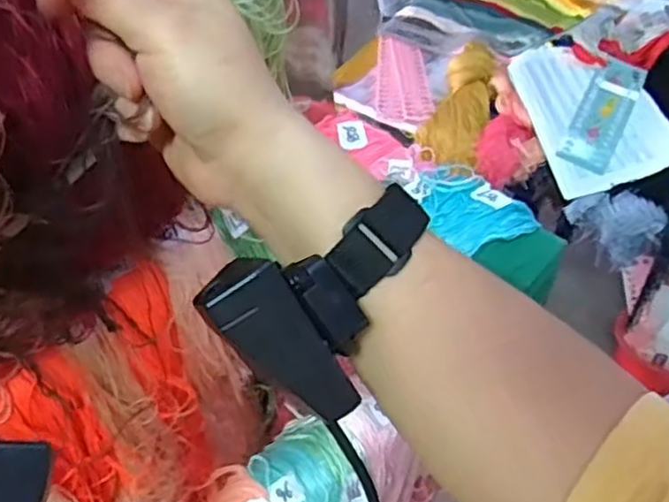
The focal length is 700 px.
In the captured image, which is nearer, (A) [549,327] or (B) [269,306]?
(B) [269,306]

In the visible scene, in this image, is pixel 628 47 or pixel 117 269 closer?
pixel 117 269

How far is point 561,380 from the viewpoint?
280 millimetres

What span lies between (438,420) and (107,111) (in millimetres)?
183

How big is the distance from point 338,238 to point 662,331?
5.201 ft

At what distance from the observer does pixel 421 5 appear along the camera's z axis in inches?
66.14

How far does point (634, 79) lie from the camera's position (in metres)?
1.399

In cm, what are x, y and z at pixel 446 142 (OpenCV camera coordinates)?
(20.4, -19.8, 132.2)

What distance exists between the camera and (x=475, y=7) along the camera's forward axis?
5.509 feet

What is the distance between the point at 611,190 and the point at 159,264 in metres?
0.948

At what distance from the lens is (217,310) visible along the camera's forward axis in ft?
0.829

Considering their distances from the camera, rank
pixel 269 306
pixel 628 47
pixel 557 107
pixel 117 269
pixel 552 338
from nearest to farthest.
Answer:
pixel 269 306
pixel 552 338
pixel 117 269
pixel 557 107
pixel 628 47

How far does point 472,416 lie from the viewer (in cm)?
27.2

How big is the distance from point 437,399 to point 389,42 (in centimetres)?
142.0

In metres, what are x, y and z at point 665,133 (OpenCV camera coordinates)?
(0.577, -0.205, 1.288)

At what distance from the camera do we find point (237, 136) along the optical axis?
269 millimetres

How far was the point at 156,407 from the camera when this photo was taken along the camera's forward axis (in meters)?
0.485

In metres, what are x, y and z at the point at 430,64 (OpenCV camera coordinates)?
(0.205, -0.402, 1.559)

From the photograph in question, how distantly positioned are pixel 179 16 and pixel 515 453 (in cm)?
20.7

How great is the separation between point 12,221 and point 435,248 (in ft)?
0.652

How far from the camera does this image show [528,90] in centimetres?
131.9

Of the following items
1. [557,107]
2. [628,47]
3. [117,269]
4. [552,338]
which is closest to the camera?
[552,338]

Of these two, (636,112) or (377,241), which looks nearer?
(377,241)
